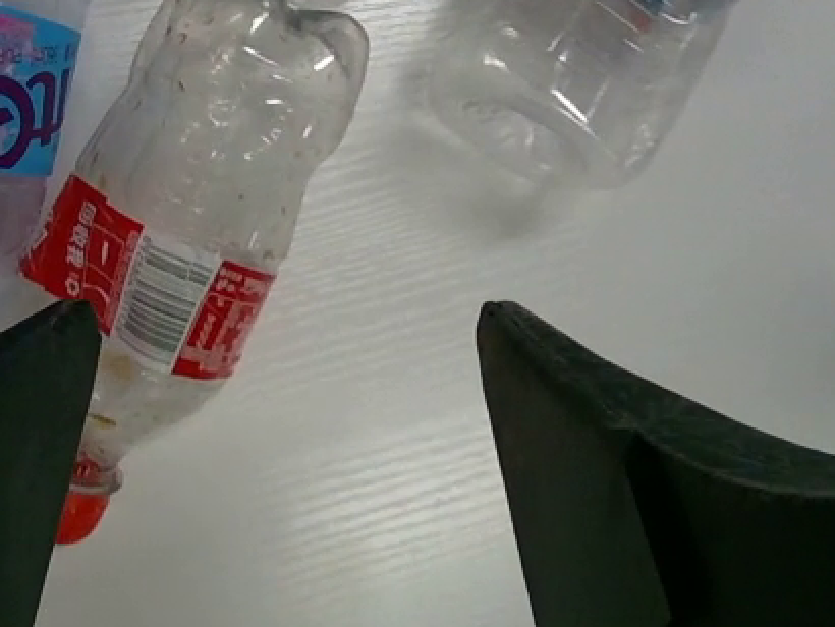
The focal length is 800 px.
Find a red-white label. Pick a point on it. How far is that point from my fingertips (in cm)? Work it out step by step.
Where the fingertips would meet: at (283, 316), depth ≈ 14.9 cm
Red-white label: at (180, 304), depth ≈ 18.6 cm
Ahead = object depth - fingertip depth = 18.6 - 14.9 = 3.7 cm
Right of the fingertips ≈ -2.6 cm
Down from the fingertips ≈ 0.1 cm
Distance = √(ahead² + right² + down²) = √(3.7² + (-2.6)² + 0.1²) = 4.5 cm
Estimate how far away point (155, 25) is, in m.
0.204
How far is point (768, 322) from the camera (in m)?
0.288
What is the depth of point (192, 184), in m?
0.187
